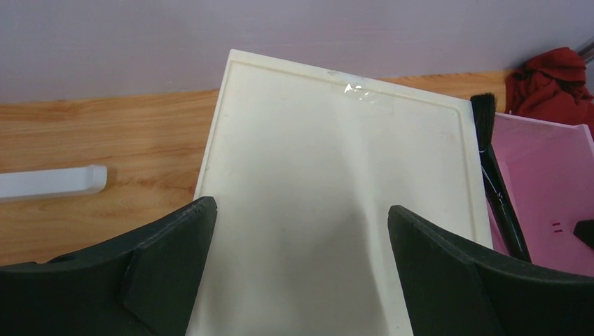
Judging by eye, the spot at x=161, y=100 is 42.7 centimetres from the camera.
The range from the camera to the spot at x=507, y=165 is 30.3 centimetres.
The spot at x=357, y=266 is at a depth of 16.2 centimetres.
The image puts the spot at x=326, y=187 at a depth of 17.3 centimetres.
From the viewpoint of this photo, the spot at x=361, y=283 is 15.9 centimetres away.
